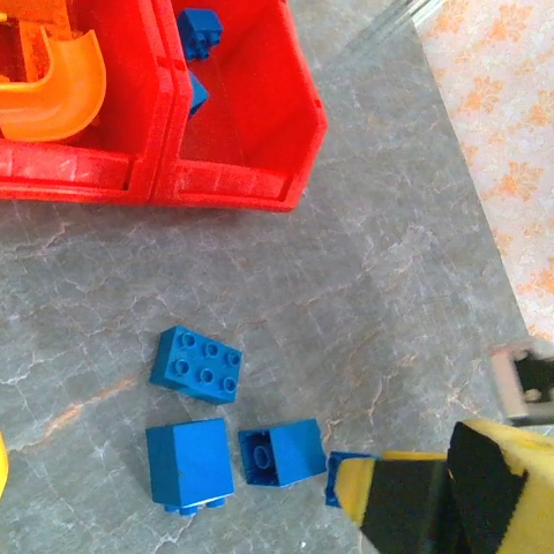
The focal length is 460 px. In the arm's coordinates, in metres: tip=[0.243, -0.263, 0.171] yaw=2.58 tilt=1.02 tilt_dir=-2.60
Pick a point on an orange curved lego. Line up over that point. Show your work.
Orange curved lego: pixel (51, 109)
Where the gripper would land: (28, 463)
Error right in the picture ≈ -0.025 m (as if seen from straight overhead; perspective puts the point's pixel right of the landing spot)
Error up in the picture ≈ 0.175 m
Picture right, in the arm's axes = (cos(yaw), sin(yaw)) = (cos(2.58), sin(2.58)) = (-0.846, 0.533)
Picture up, in the arm's axes = (-sin(yaw), cos(yaw)) = (-0.533, -0.846)
Move = error right × picture right + error up × picture up = -0.025 × (-0.846, 0.533) + 0.175 × (-0.533, -0.846) = (-0.072, -0.161) m
New position = tip + move = (0.243, -0.263) + (-0.072, -0.161) = (0.171, -0.424) m
Length of the move = √((-0.072)² + (-0.161)²) = 0.176 m
Lined up before moving (within 0.02 m)? 0.176 ≥ 0.02, so no
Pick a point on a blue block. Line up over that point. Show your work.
Blue block: pixel (192, 478)
Where the gripper would land: (28, 463)
Error right in the picture ≈ 0.071 m
Error up in the picture ≈ -0.006 m
Picture right, in the arm's axes = (cos(yaw), sin(yaw)) = (cos(2.58), sin(2.58)) = (-0.846, 0.533)
Picture up, in the arm's axes = (-sin(yaw), cos(yaw)) = (-0.533, -0.846)
Move = error right × picture right + error up × picture up = 0.071 × (-0.846, 0.533) + (-0.006) × (-0.533, -0.846) = (-0.057, 0.043) m
New position = tip + move = (0.243, -0.263) + (-0.057, 0.043) = (0.186, -0.220) m
Length of the move = √((-0.057)² + 0.043²) = 0.071 m
Lined up before moving (within 0.02 m)? 0.071 ≥ 0.02, so no
